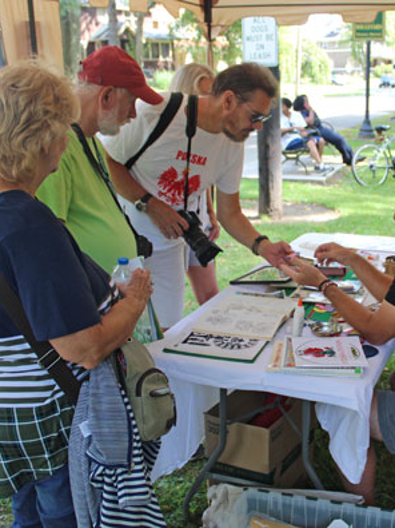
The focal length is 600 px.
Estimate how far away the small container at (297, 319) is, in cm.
239.7
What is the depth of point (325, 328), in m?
2.395
